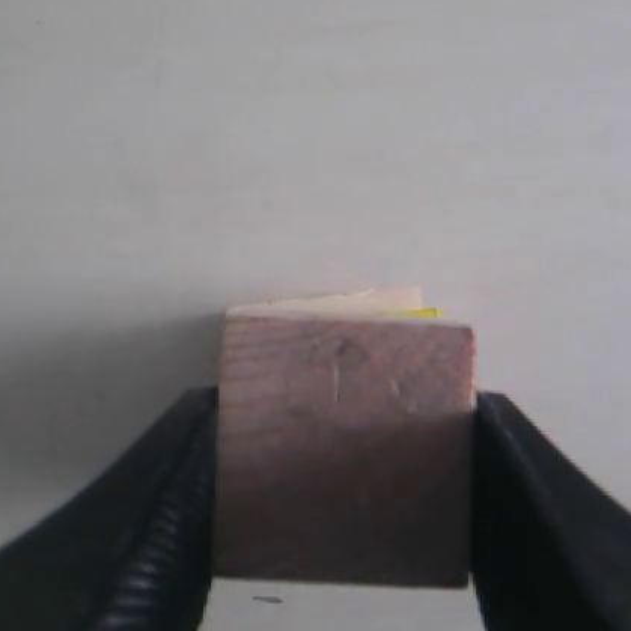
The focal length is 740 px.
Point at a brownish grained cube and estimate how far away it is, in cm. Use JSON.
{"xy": [291, 496], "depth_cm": 8.4}
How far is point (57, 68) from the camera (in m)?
0.366
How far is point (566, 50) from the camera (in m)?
0.395
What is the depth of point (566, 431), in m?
0.374
